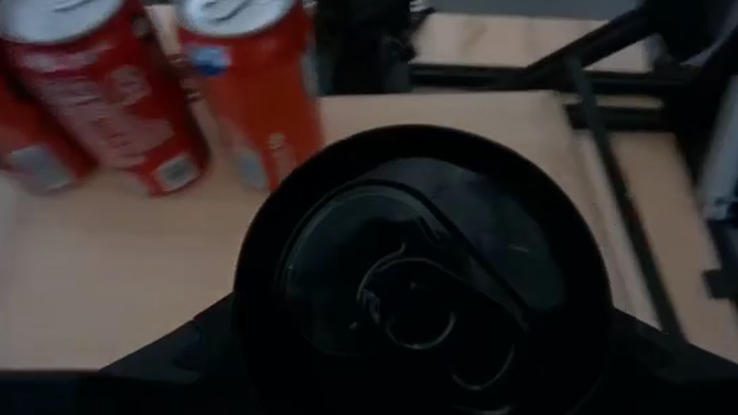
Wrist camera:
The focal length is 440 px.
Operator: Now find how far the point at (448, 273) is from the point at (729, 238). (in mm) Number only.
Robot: 509
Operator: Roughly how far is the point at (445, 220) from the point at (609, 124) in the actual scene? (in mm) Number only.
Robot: 521
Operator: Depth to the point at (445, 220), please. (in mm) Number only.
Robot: 64
